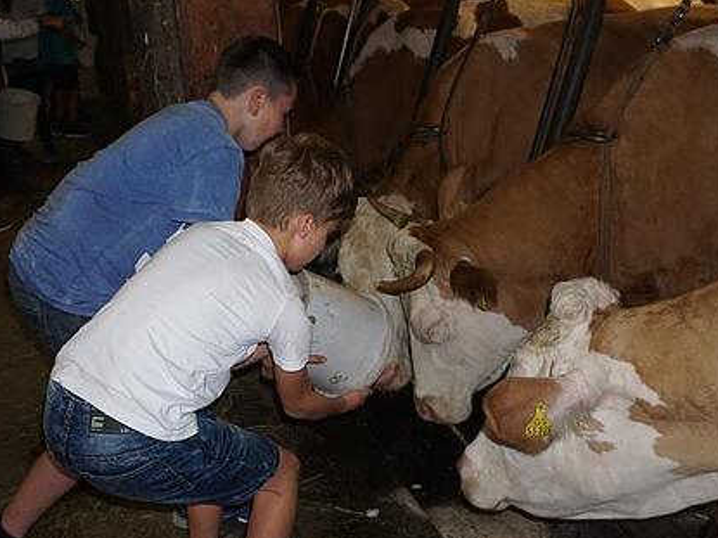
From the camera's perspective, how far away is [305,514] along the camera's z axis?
316 centimetres

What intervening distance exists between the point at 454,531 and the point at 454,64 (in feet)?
7.91

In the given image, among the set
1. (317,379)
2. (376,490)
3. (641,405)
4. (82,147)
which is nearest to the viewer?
(641,405)

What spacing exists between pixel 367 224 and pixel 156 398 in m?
2.01

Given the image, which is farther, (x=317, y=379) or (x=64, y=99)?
(x=64, y=99)

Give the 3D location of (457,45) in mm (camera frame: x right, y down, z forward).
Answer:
(592, -1336, 5502)

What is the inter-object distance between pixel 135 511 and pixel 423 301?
4.11 ft

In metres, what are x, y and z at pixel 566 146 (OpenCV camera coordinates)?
(0.74, -0.44, 3.26)

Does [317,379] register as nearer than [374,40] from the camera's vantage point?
Yes

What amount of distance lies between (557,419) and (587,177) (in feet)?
4.72

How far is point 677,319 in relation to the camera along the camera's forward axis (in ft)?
6.33

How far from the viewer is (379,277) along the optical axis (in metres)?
3.76

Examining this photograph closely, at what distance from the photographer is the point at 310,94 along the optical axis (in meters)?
6.52

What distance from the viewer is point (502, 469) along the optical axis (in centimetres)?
221

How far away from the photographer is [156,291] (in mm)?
1969

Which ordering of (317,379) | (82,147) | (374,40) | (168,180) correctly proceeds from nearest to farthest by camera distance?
(168,180), (317,379), (374,40), (82,147)

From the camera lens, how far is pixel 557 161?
10.6 ft

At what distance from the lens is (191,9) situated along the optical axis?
3407mm

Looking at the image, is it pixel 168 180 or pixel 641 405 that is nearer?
pixel 641 405

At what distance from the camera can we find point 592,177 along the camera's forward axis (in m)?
3.19

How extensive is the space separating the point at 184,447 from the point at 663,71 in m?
2.17

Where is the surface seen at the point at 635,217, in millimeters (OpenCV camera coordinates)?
(996, -186, 3283)

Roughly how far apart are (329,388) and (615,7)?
14.9 ft
